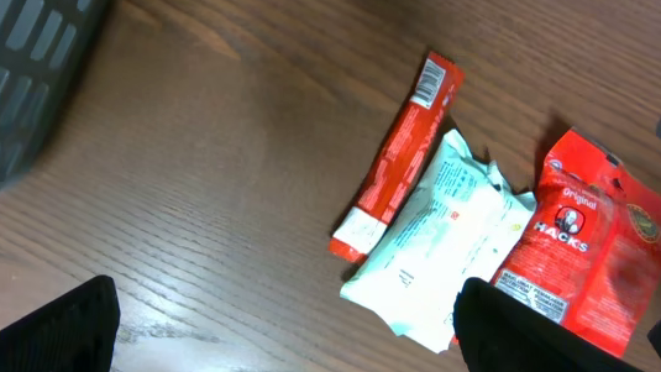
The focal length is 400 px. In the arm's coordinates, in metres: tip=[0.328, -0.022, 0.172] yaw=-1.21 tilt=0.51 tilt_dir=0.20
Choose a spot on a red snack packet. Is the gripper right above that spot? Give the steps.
Red snack packet: pixel (581, 270)
Spot straight below the gripper: (258, 219)
Gap right in the picture ≈ 0.207 m
Gap up in the picture ≈ -0.029 m
Picture right, in the arm's axes = (cos(yaw), sin(yaw)) = (cos(-1.21), sin(-1.21)) = (0.353, -0.936)
Picture up, in the arm's axes = (-sin(yaw), cos(yaw)) = (0.936, 0.353)
Move = gap right × picture right + gap up × picture up = 0.207 × (0.353, -0.936) + (-0.029) × (0.936, 0.353) = (0.046, -0.204) m
Goal = tip + move = (0.328, -0.022) + (0.046, -0.204) = (0.374, -0.226) m
Distance to move = √(0.046² + (-0.204)²) = 0.209 m
Lined up (within 0.02 m)? 0.209 ≥ 0.02, so no
